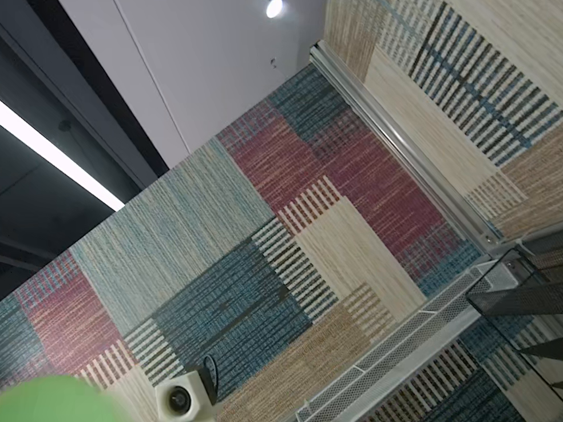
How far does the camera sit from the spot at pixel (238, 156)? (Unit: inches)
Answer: 33.7in
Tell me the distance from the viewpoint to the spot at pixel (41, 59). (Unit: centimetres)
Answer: 224.5cm
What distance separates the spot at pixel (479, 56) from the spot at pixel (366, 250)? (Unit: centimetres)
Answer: 36.7cm
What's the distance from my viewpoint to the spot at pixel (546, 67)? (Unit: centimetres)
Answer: 52.2cm
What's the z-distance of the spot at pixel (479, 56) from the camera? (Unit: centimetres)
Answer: 58.9cm
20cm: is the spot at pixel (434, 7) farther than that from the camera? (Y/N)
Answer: Y
